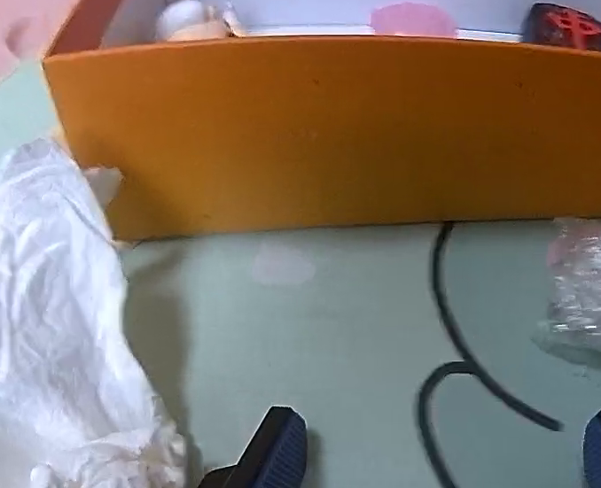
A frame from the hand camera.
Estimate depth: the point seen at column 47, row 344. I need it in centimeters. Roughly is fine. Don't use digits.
Eleven centimetres
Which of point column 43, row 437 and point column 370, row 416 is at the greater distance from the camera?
Point column 370, row 416
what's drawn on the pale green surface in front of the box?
dark curved lines
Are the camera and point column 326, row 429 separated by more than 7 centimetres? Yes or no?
Yes
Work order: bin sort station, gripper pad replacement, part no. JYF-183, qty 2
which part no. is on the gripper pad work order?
JYF-183
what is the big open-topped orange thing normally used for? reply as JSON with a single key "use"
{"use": "holding or storing items"}
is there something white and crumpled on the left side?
yes, there is
